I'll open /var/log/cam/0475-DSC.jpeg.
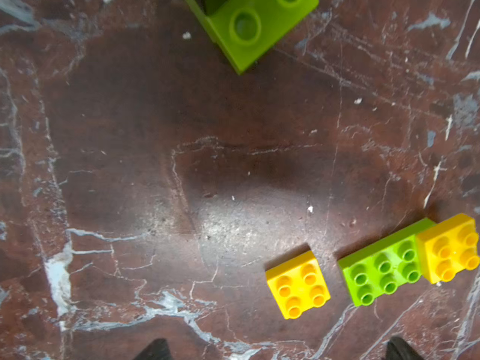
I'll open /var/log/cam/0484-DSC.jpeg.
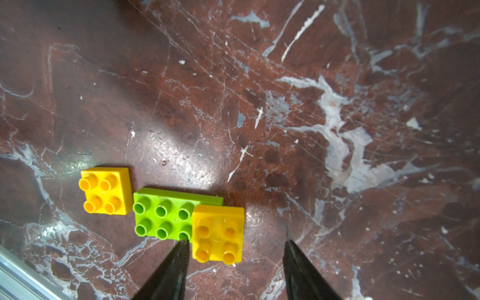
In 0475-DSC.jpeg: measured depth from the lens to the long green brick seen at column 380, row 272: 0.15 metres
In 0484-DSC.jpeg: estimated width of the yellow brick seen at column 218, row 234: 0.03 metres
